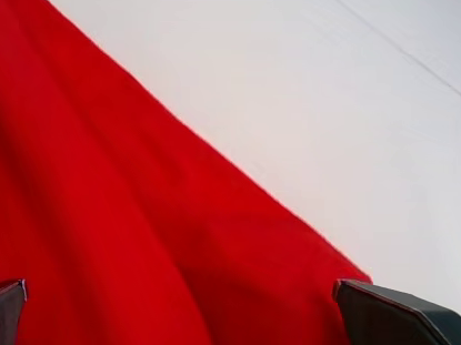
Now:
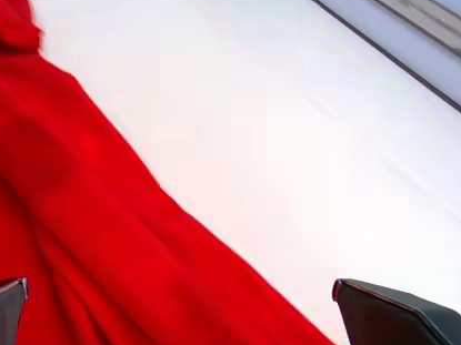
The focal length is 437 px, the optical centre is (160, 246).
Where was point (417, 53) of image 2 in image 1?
out of view
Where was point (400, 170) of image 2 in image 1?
out of view
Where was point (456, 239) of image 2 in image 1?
[324, 27]
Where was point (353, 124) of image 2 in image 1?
out of view
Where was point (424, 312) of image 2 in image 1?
on the gripper
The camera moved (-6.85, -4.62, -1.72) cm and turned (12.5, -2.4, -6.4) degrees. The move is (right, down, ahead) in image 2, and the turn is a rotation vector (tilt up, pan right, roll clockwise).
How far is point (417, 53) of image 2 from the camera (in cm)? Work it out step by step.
Match in image 1: out of view, so can't triangulate
Depth ≈ 44.4 cm
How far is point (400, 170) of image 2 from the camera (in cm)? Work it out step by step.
Match in image 1: out of view, so can't triangulate
Depth ≈ 28.5 cm
